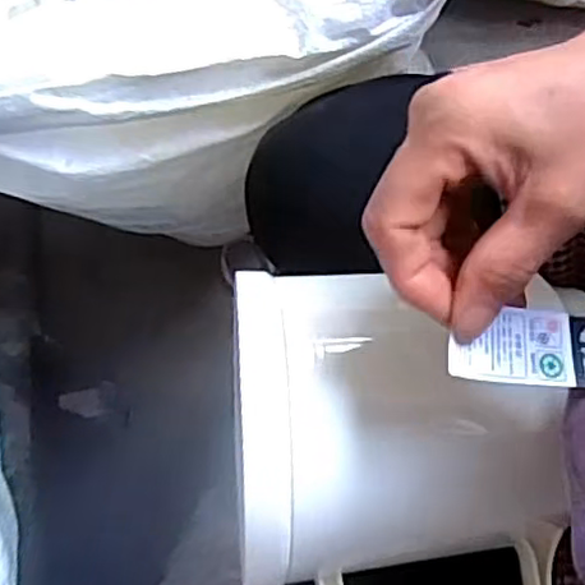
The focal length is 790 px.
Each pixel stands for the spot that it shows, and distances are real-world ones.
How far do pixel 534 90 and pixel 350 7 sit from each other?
161mm

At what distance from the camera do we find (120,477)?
2.608 feet

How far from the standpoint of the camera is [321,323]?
0.35 meters

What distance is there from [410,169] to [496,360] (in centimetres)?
7.8

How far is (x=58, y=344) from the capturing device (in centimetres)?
80.0

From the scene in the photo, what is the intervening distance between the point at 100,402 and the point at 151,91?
507mm

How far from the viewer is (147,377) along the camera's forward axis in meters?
0.83

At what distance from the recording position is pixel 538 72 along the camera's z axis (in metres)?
0.24

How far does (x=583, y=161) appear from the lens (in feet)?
0.77

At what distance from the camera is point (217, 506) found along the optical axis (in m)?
0.81

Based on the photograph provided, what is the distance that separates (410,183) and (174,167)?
0.716 feet

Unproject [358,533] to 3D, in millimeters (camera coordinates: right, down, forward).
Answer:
(29, 95, 334)

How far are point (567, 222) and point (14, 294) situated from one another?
535 millimetres

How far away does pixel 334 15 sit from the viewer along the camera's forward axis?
37.0 centimetres

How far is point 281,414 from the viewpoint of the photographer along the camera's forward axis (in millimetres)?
331

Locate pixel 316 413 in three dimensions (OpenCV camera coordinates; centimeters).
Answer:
(1.2, 4.7, 33.4)

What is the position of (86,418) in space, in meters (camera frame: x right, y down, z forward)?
(-0.188, 0.113, 0.824)
